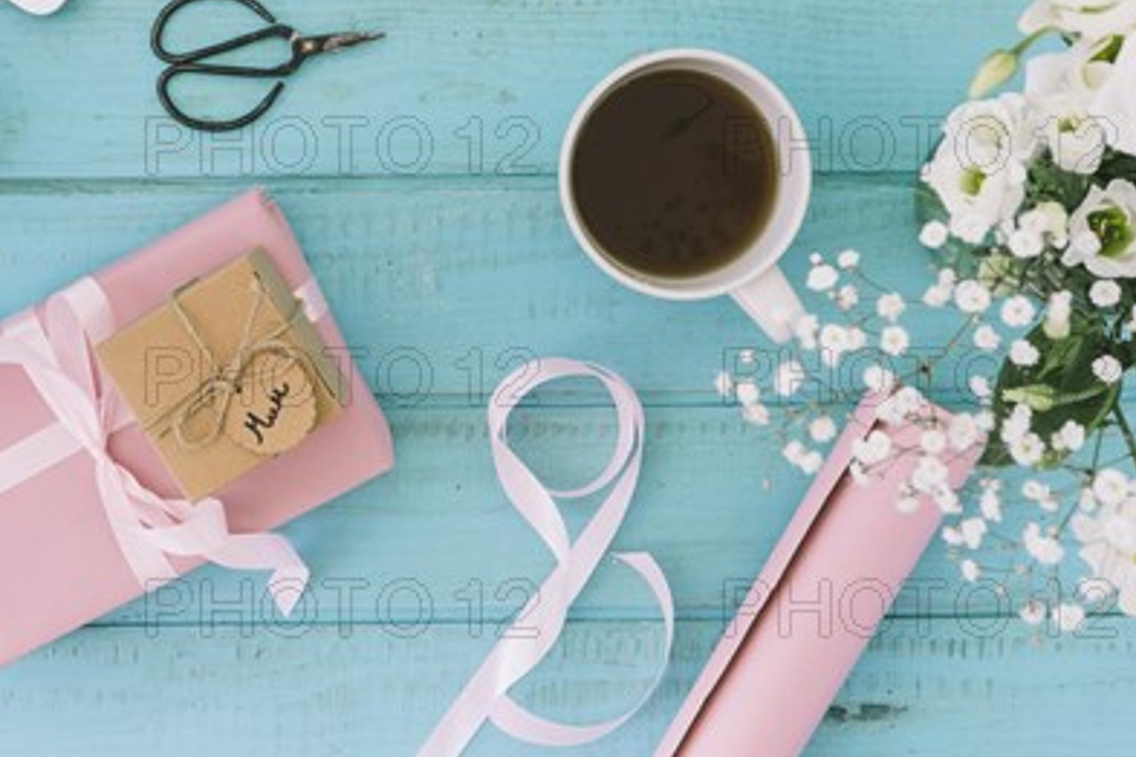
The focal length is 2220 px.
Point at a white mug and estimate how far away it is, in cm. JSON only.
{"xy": [773, 235], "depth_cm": 79.6}
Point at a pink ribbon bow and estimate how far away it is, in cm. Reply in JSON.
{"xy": [88, 434], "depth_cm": 82.1}
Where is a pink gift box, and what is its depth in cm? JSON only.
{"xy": [70, 475], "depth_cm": 83.4}
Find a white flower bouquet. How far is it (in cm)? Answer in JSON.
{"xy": [1079, 255], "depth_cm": 68.2}
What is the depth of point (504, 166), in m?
0.85
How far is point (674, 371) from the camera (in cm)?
85.3
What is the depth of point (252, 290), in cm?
79.6
